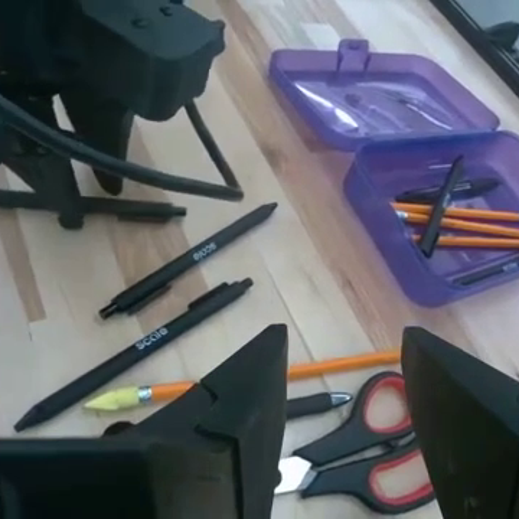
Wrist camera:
(1) Move the jaws to point at the red-handled scissors at pixel 366,434: how far each way, in mm? No need to be exact. Say it as you would aloud.
Solution: right by twenty-four millimetres; down by one hundred twenty-seven millimetres
(2) Along the gripper's axis, how far is the orange pencil at pixel 336,365 ahead of the jaws, in mm? No need to be exact. Say it as you would aloud.
Solution: one hundred fifty-one millimetres
(3) Does the direction the gripper faces take it within 50 millimetres of the pen at pixel 136,211?
Solution: no
